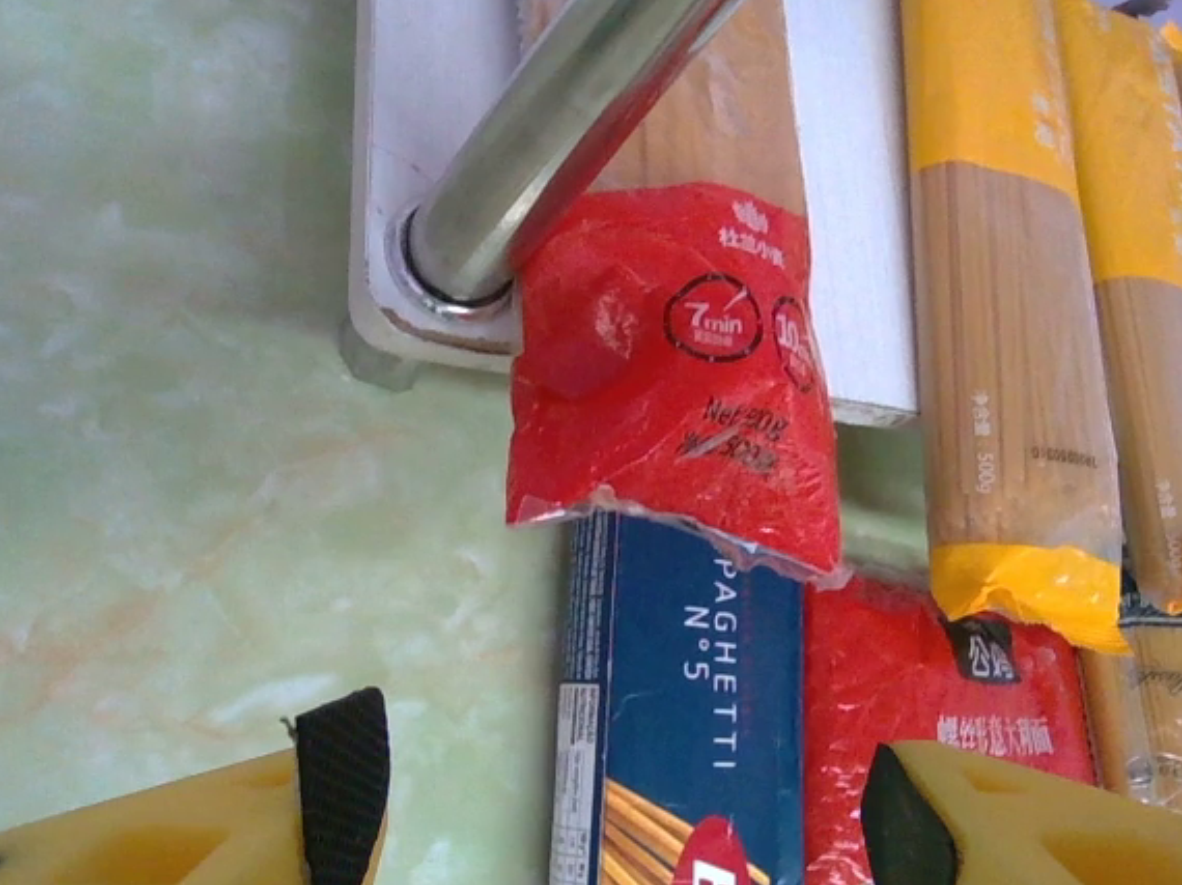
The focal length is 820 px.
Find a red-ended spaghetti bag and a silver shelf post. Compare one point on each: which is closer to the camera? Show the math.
Red-ended spaghetti bag: pixel (672, 372), depth ≈ 16.2 cm
Silver shelf post: pixel (571, 123), depth ≈ 12.7 cm
Compare the depths: 12.7 < 16.2
Answer: silver shelf post
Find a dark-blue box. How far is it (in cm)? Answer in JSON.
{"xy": [685, 765], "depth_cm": 22.2}
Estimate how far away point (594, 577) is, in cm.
23.5
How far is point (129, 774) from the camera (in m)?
0.18
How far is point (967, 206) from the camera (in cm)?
26.8
